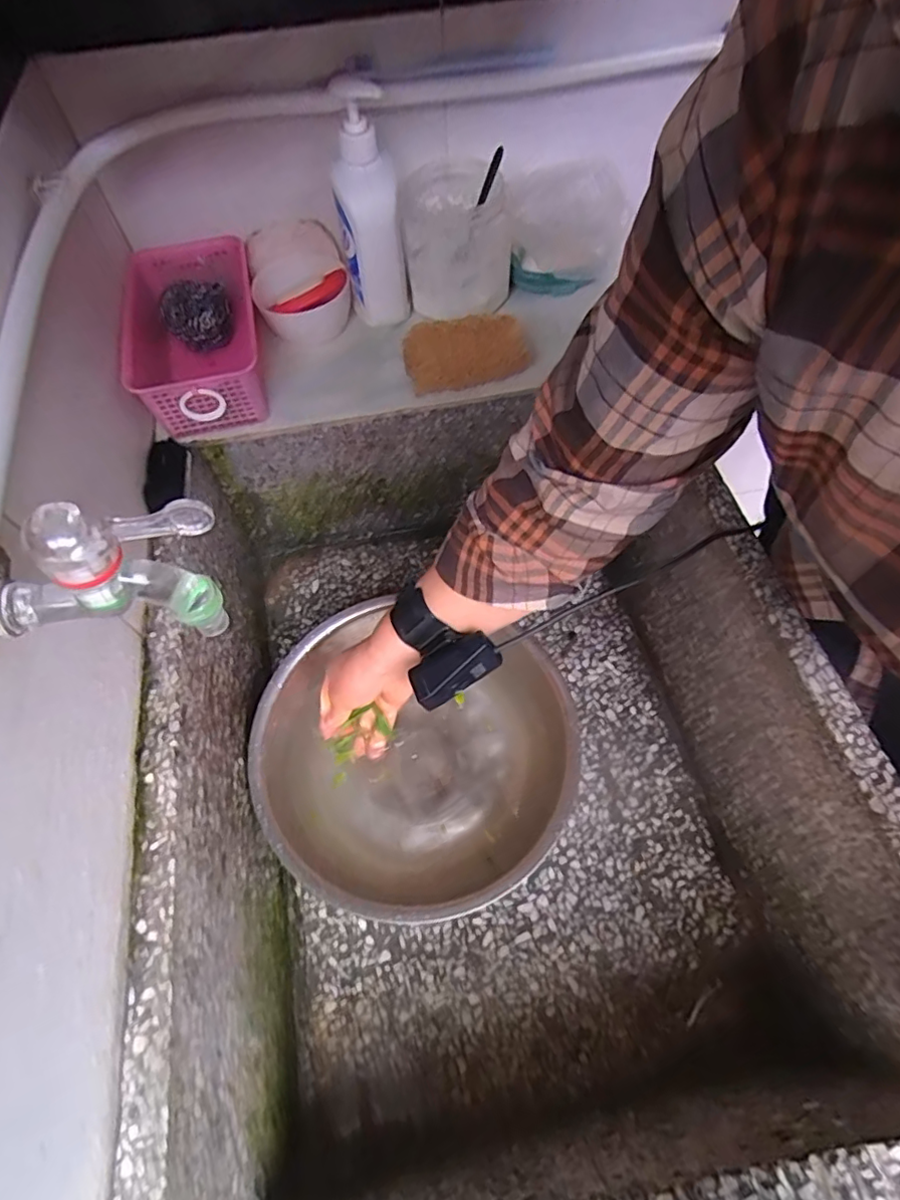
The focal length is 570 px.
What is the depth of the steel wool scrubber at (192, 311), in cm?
54.7
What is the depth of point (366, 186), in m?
0.51
